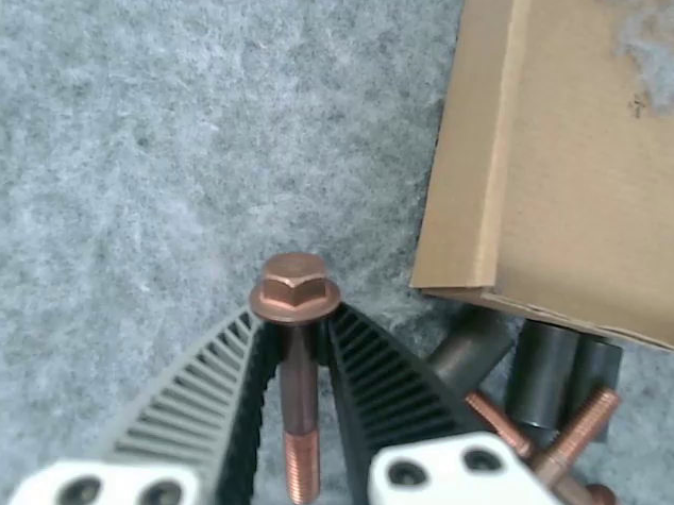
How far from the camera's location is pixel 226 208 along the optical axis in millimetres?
150

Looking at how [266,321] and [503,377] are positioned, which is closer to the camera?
[266,321]

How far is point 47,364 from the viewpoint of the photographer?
0.135 meters

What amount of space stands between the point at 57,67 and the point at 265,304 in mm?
96

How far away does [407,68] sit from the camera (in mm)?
170

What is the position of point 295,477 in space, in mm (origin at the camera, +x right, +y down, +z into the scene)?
(-12, 64, 137)

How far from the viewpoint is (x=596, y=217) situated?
0.624 feet

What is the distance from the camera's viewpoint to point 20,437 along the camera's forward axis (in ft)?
0.437

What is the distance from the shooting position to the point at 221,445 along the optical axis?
0.081 metres

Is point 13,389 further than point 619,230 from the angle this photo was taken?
No

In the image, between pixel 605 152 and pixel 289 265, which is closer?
pixel 289 265

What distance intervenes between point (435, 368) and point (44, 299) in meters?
0.117

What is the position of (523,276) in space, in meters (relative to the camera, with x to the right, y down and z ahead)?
(0.069, 0.009, 0.180)

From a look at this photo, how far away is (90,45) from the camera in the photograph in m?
0.143

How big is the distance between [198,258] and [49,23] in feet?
0.269

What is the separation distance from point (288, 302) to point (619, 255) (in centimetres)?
14.4

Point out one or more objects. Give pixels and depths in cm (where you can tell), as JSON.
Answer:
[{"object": "cardboard box", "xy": [481, 156]}, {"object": "copper bolt", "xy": [298, 287], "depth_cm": 11.5}]

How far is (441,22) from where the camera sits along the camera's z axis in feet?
0.573
